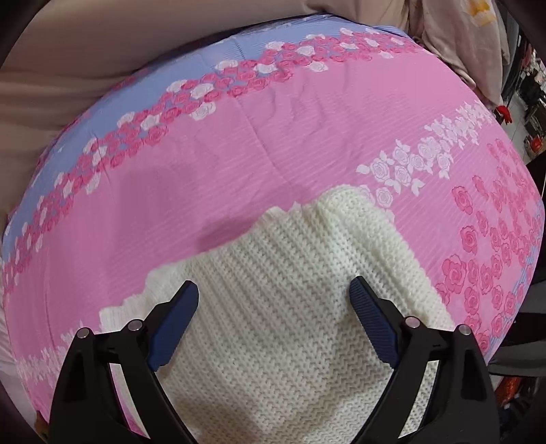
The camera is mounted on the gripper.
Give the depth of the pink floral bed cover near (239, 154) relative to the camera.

21.0 centimeters

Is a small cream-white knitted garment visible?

Yes

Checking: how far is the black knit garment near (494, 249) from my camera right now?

I can't spot any black knit garment.

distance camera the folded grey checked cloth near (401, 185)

There isn't a folded grey checked cloth in this view.

